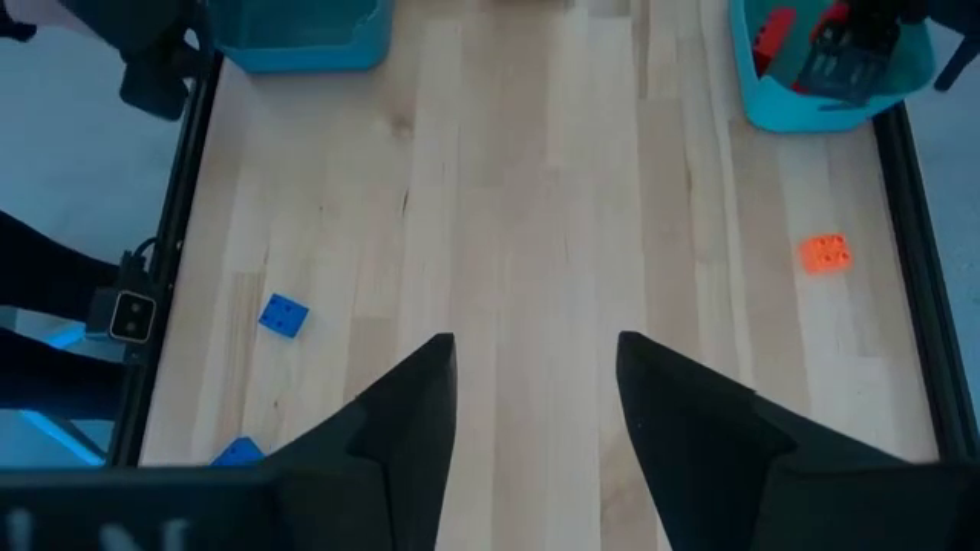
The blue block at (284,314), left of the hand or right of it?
left
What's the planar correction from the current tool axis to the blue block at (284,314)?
20.8 cm to the left, 14.9 cm down
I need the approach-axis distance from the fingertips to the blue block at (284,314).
33.8 cm
